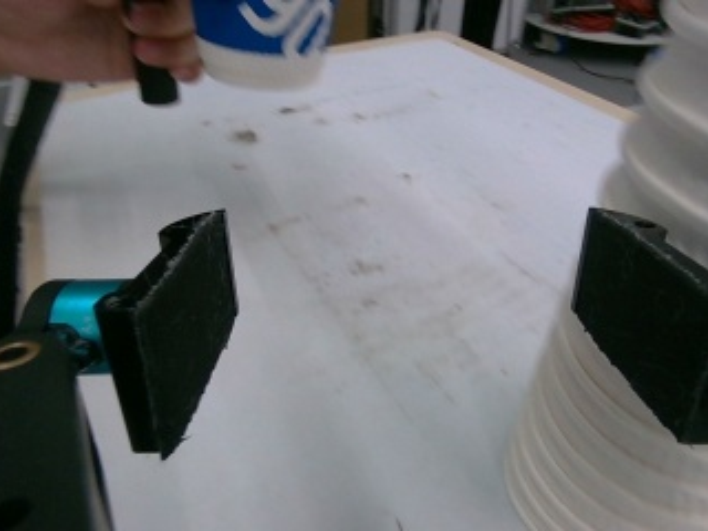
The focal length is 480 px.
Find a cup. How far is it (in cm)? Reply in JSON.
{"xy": [262, 36], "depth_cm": 20.3}
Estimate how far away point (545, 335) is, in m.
0.26
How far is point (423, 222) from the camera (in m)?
0.34
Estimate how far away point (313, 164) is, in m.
0.40
